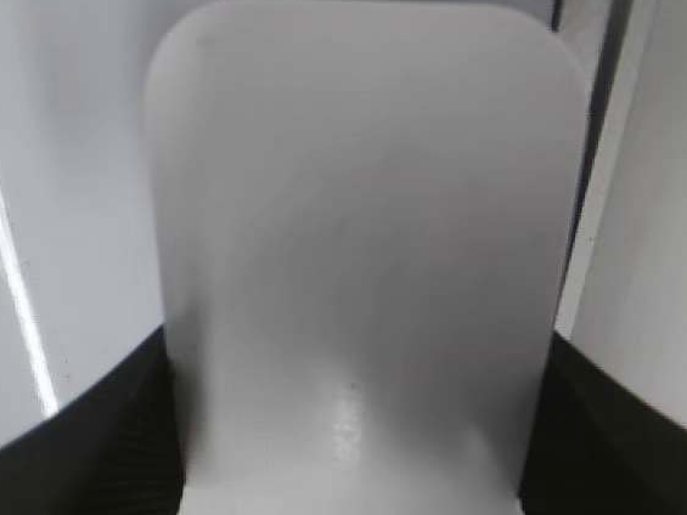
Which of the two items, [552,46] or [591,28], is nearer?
[552,46]

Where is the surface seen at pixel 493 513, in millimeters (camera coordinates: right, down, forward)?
(27, 47, 112)

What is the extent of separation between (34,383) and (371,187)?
12.3cm

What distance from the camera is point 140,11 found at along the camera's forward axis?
0.382 ft

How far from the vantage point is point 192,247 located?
96mm

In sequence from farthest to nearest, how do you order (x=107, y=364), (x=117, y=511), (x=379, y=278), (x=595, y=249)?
(x=107, y=364), (x=595, y=249), (x=379, y=278), (x=117, y=511)

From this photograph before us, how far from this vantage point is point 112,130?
0.129m

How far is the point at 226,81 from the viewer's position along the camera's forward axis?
86 mm

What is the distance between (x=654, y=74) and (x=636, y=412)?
73 millimetres

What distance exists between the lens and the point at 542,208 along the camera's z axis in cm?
9.1

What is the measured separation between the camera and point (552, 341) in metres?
0.102

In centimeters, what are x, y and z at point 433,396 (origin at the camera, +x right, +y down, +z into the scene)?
(1.6, 2.4, 10.4)

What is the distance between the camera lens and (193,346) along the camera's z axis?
0.335 ft

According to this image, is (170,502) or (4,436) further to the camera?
(4,436)

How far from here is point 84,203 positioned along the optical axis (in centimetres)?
13.9

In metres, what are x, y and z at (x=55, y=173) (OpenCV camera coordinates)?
(-0.065, -0.019, 0.135)

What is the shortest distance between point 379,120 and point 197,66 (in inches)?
1.08

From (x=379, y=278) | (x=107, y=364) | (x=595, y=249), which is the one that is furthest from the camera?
(x=107, y=364)

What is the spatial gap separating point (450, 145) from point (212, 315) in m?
0.048

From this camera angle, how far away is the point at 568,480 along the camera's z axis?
3.47 inches

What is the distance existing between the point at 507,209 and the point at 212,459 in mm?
68

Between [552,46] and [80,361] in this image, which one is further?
[80,361]

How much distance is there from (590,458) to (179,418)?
0.063 m
